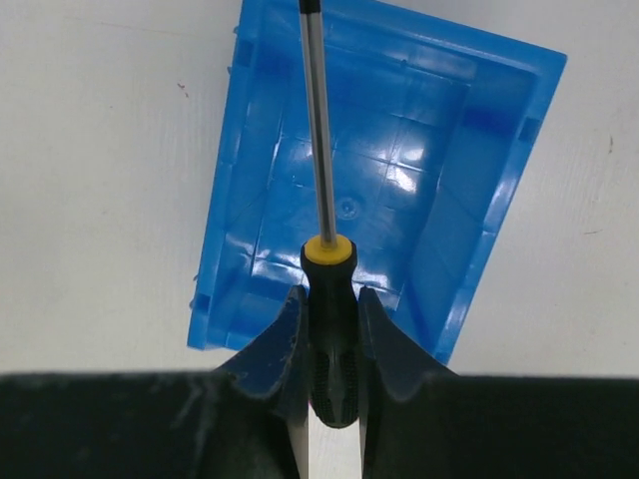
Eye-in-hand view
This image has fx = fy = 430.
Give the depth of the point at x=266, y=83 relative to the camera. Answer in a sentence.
The point at x=266, y=83 lies at roughly 25.6 centimetres from the camera.
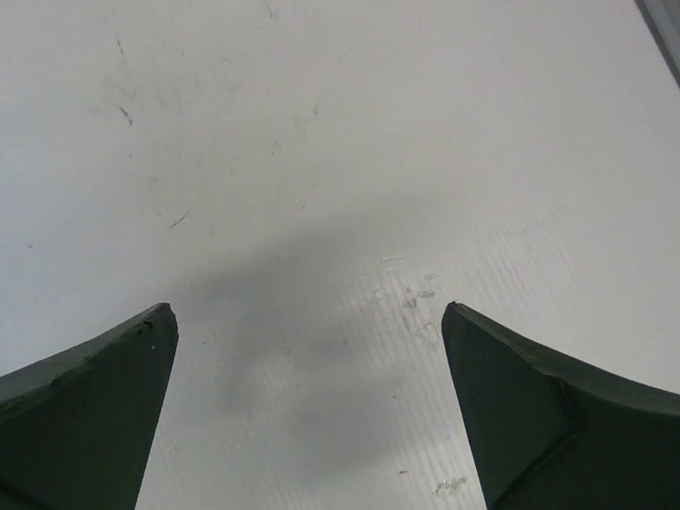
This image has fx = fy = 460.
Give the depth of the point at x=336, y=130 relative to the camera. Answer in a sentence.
The point at x=336, y=130 lies at roughly 25.4 centimetres from the camera.
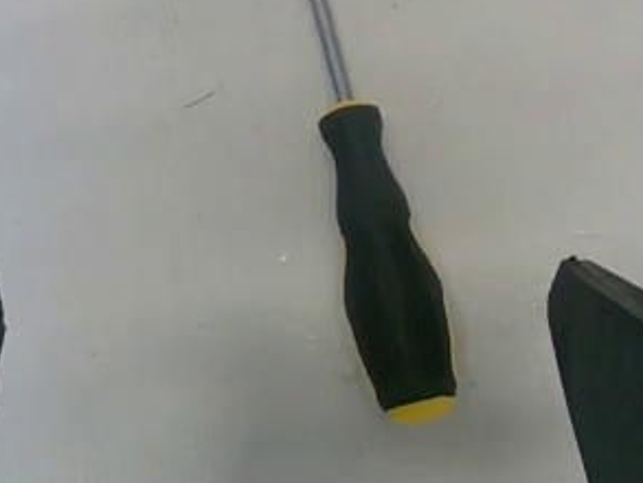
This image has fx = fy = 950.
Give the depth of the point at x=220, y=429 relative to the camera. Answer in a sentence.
The point at x=220, y=429 lies at roughly 25.5 centimetres from the camera.
